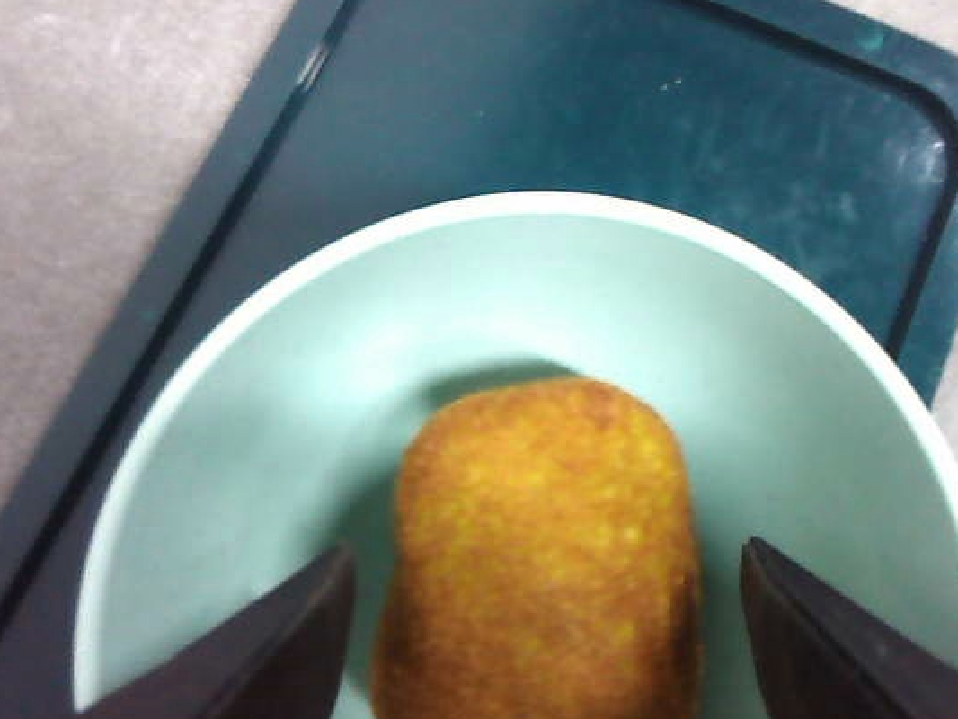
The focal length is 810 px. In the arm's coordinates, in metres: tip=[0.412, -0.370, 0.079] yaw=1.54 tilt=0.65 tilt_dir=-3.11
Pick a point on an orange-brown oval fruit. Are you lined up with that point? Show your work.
Orange-brown oval fruit: pixel (543, 586)
Spot straight below the gripper: (558, 565)
Offset right in the picture ≈ -0.002 m
Offset up in the picture ≈ -0.003 m
Picture right, in the arm's axes = (cos(yaw), sin(yaw)) = (cos(1.54), sin(1.54)) = (0.031, 1.000)
Picture up, in the arm's axes = (-sin(yaw), cos(yaw)) = (-1.000, 0.031)
Move = offset right × picture right + offset up × picture up = -0.002 × (0.031, 1.000) + (-0.003) × (-1.000, 0.031) = (0.003, -0.002) m
Goal = tip + move = (0.412, -0.370) + (0.003, -0.002) = (0.415, -0.372) m
Length of the move = √(0.003² + (-0.002)²) = 0.004 m
Lined up (within 0.02 m)? 0.004 < 0.02, so yes
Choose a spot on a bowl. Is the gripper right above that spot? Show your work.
Bowl: pixel (827, 441)
Spot straight below the gripper: (558, 565)
Offset right in the picture ≈ 0.042 m
Offset up in the picture ≈ 0.018 m
Picture right, in the arm's axes = (cos(yaw), sin(yaw)) = (cos(1.54), sin(1.54)) = (0.031, 1.000)
Picture up, in the arm's axes = (-sin(yaw), cos(yaw)) = (-1.000, 0.031)
Move = offset right × picture right + offset up × picture up = 0.042 × (0.031, 1.000) + 0.018 × (-1.000, 0.031) = (-0.017, 0.043) m
Goal = tip + move = (0.412, -0.370) + (-0.017, 0.043) = (0.395, -0.327) m
Length of the move = √((-0.017)² + 0.043²) = 0.046 m
Lined up (within 0.02 m)? 0.046 ≥ 0.02, so no
